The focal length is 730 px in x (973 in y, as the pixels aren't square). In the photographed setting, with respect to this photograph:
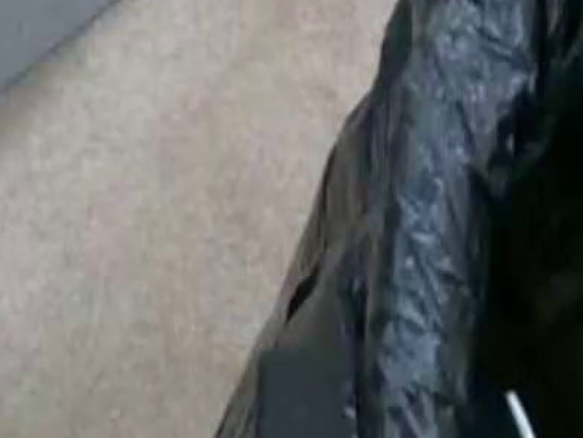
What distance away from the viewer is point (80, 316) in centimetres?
51.0

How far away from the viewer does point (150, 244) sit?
548mm

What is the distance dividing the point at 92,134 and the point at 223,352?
0.18m

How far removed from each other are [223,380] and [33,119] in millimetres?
233

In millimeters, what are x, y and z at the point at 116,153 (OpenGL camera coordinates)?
(-139, 38, -586)

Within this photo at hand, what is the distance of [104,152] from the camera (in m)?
0.58

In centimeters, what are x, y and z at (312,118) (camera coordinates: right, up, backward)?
(1.9, 6.3, -63.5)

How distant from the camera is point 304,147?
2.018 ft

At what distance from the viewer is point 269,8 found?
0.69 metres

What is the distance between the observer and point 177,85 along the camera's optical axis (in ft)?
2.07

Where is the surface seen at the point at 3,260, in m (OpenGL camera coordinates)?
(-0.207, -0.023, -0.524)

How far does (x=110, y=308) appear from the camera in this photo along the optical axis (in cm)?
51.7

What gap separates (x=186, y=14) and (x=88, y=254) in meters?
0.22

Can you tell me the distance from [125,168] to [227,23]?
15.9 centimetres

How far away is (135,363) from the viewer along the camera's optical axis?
0.50 m

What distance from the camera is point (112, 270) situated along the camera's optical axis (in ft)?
1.75
